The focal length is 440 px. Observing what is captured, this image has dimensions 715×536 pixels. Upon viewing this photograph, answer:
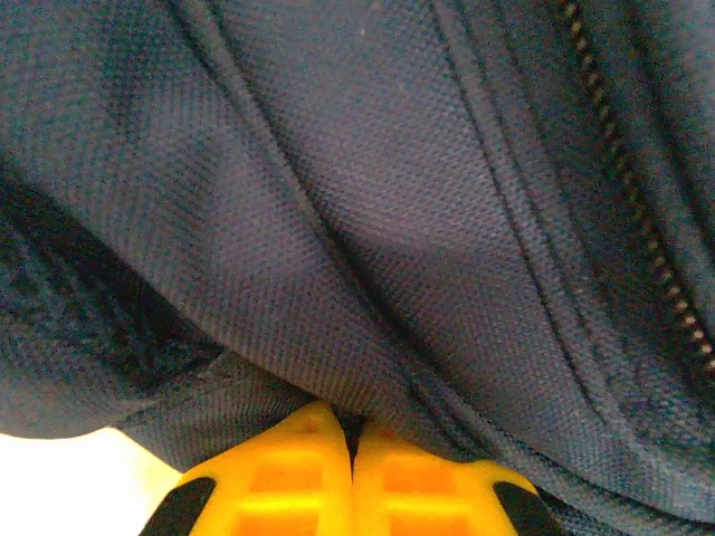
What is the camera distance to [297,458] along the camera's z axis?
0.230 ft

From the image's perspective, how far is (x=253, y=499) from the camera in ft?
0.192

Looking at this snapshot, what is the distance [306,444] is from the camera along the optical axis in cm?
7.3

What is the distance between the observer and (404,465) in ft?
0.226

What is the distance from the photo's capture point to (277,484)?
62mm

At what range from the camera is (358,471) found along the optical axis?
0.216ft

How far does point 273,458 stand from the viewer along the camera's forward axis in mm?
70

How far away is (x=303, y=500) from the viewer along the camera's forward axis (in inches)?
2.31

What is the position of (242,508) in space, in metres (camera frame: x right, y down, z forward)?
(-0.014, 0.031, 0.058)

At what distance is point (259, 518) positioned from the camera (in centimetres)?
5.8
